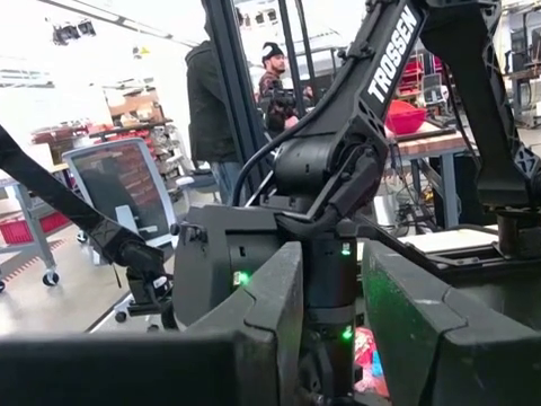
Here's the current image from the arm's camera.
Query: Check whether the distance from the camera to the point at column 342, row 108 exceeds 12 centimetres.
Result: yes
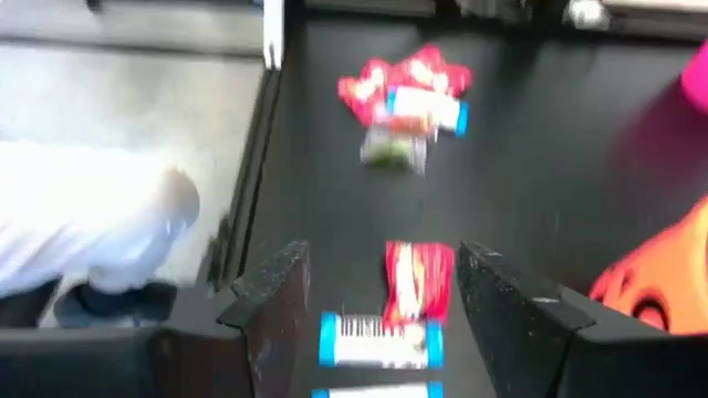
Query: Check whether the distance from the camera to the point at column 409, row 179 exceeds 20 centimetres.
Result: yes
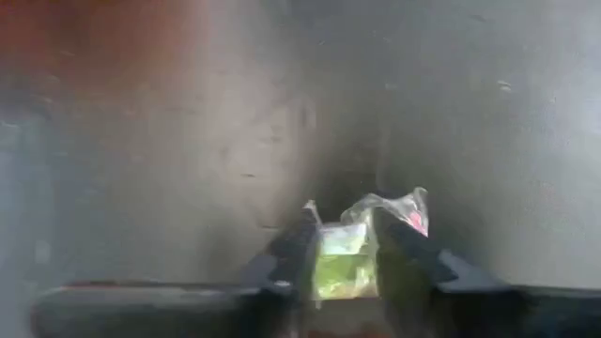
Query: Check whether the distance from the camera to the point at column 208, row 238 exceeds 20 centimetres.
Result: no
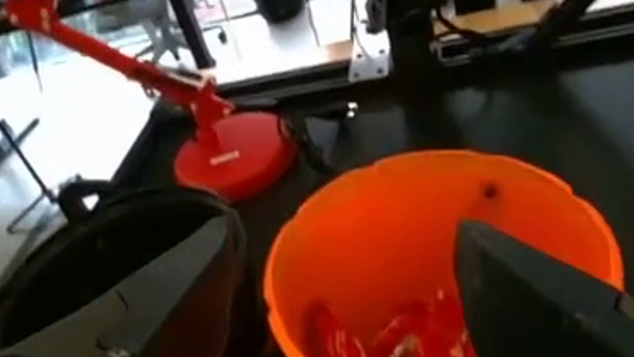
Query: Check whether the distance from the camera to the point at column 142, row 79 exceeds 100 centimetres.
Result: no
